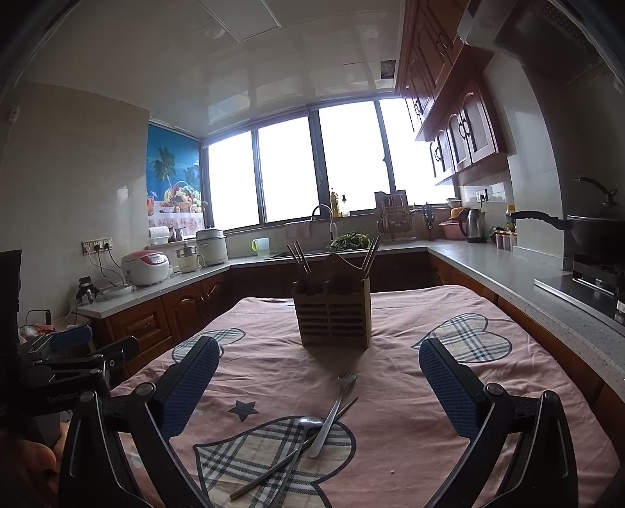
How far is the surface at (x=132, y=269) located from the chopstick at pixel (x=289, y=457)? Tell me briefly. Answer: Roughly 1457 millimeters in a straight line.
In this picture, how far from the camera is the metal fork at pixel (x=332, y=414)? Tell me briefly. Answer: Its depth is about 275 millimeters.
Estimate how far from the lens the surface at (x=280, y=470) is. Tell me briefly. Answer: It's roughly 188 millimeters from the lens.
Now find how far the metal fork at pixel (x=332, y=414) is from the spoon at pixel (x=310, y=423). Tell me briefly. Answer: ~32 millimeters
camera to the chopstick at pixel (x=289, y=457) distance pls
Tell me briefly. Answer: The chopstick at pixel (x=289, y=457) sits about 207 millimeters away.
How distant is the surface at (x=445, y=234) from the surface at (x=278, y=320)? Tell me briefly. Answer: Just about 1595 millimeters.
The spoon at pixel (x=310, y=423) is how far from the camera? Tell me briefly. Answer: Roughly 260 millimeters.
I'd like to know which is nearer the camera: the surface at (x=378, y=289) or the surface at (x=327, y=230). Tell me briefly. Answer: Going with the surface at (x=378, y=289).
